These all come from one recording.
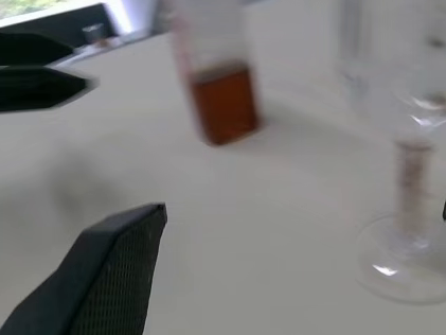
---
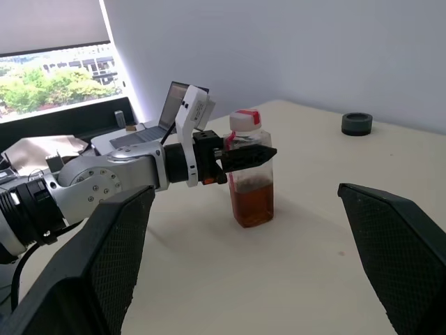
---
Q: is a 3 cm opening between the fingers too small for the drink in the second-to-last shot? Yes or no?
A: yes
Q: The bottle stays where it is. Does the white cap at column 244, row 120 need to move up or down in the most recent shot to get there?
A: down
